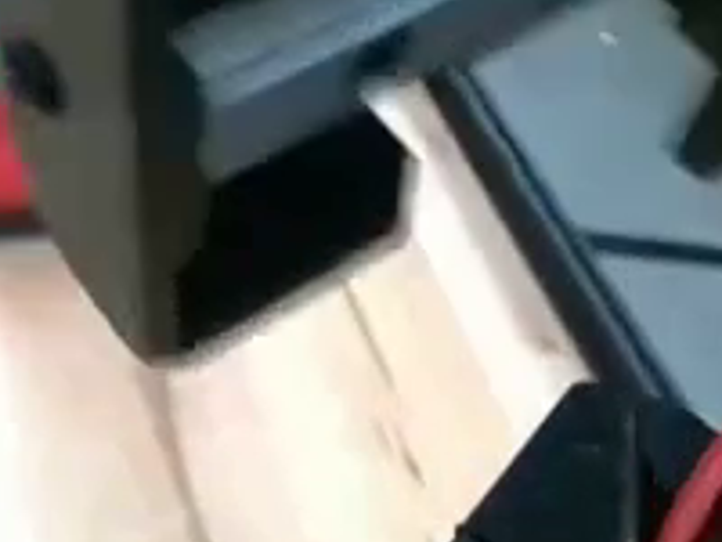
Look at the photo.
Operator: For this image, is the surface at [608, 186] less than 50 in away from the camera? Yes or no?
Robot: No.
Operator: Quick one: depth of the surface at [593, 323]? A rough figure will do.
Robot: Roughly 48 cm from the viewpoint.
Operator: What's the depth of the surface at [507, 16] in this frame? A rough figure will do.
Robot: That's 9 cm.
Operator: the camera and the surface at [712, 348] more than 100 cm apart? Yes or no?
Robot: Yes.
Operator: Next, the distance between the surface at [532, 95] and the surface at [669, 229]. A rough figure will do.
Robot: I'd say 43 cm.
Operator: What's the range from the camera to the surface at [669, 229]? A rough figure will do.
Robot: Looks like 224 cm.
